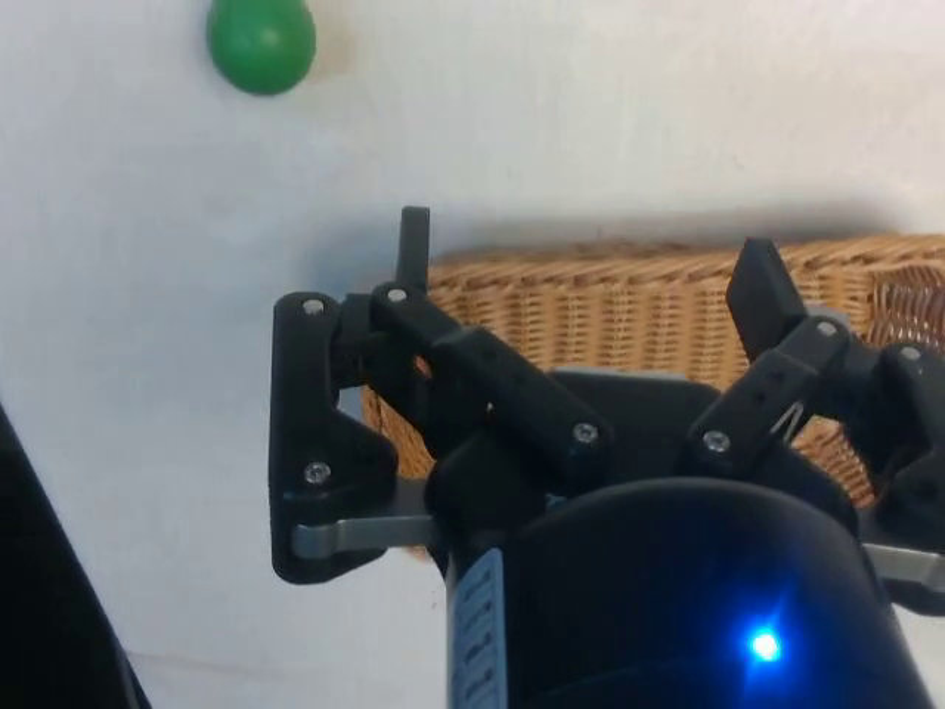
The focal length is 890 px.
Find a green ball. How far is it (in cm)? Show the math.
Position in the image: (262, 42)
Opposite edges: (208, 48), (316, 48)
Size in the image = 316 - 208 = 108 px
Actual size ≈ 4.1 cm
Distance = focal length · actual size / size in the image = 890 · 4.1 / 108 = 33.8 cm
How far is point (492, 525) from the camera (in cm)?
13.2
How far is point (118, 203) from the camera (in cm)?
42.6
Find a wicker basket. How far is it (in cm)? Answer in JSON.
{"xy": [635, 316], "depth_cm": 47.1}
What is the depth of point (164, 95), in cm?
39.4
